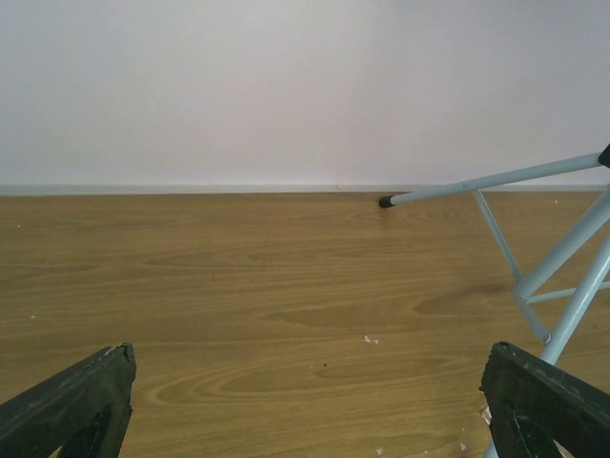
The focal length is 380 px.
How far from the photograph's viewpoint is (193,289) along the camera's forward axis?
0.44m

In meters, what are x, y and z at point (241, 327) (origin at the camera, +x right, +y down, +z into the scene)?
(-0.069, 0.105, 0.414)

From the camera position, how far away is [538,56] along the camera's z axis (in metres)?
0.53

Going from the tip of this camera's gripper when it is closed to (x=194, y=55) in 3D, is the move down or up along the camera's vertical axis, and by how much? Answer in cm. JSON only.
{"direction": "up", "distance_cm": 24.2}

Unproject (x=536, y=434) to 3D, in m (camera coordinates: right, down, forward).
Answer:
(0.049, 0.043, 0.079)

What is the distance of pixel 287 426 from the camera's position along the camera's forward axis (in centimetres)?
35.1

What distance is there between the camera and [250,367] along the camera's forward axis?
0.38 m

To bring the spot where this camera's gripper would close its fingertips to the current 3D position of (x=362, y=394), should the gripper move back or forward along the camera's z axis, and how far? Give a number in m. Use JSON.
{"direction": "forward", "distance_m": 0.289}

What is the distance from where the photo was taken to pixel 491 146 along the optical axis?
0.64 meters

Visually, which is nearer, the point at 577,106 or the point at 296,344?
the point at 296,344

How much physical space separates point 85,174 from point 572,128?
0.79 meters

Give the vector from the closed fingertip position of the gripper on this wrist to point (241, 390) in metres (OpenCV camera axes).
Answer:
(-0.062, 0.121, 0.271)

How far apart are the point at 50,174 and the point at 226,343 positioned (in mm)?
350

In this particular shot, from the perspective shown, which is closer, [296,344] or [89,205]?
[296,344]

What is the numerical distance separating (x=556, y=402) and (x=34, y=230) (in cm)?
54.6

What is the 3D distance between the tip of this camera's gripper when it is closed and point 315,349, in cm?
32.9

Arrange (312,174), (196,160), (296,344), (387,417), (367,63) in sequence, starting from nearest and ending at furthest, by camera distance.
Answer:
(387,417) < (296,344) < (367,63) < (196,160) < (312,174)

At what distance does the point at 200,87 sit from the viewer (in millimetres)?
464

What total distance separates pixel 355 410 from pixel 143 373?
21.3cm

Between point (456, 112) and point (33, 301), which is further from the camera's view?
point (456, 112)

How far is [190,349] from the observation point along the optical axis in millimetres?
387

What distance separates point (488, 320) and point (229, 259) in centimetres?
34.1

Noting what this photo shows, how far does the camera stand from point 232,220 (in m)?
0.52

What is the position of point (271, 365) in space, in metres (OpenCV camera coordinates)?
(-0.034, 0.138, 0.389)

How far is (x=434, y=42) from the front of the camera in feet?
1.59

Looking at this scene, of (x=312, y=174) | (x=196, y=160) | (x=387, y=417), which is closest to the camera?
(x=387, y=417)

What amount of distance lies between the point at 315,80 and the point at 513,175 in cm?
26.7
